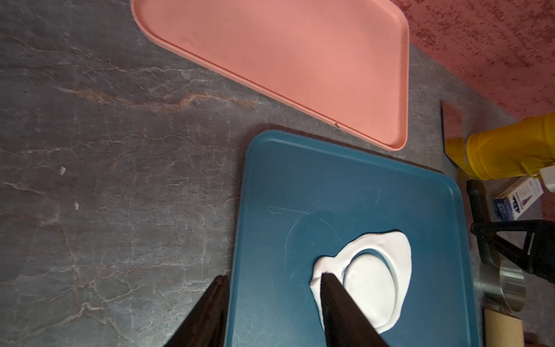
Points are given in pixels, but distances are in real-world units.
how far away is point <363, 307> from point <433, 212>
Estimated: 19.5cm.

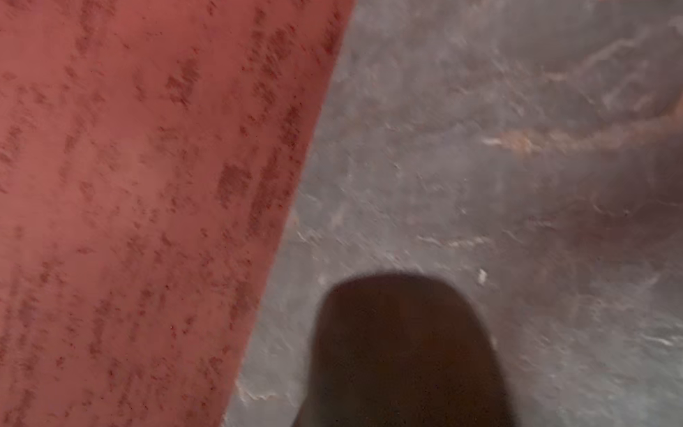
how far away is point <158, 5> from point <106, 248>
Estimated: 21.1cm.

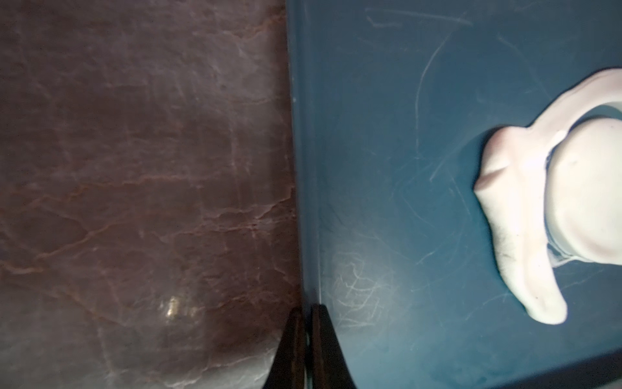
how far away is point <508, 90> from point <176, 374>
Estimated: 19.1cm.

